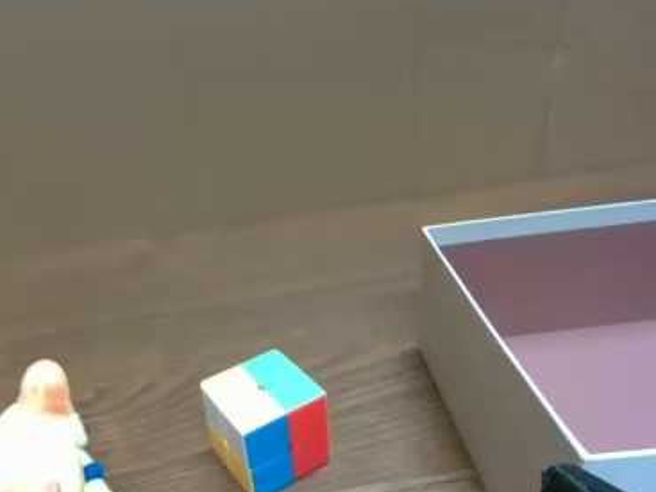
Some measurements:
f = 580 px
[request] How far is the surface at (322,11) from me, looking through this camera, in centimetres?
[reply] 54.6cm.
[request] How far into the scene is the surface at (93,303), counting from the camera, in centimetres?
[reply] 47.2cm.
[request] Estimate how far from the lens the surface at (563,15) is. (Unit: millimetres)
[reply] 606mm.
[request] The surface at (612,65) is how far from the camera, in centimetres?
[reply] 64.0cm.
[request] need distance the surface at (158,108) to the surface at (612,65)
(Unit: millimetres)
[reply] 462mm.
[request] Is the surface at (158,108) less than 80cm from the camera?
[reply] Yes.
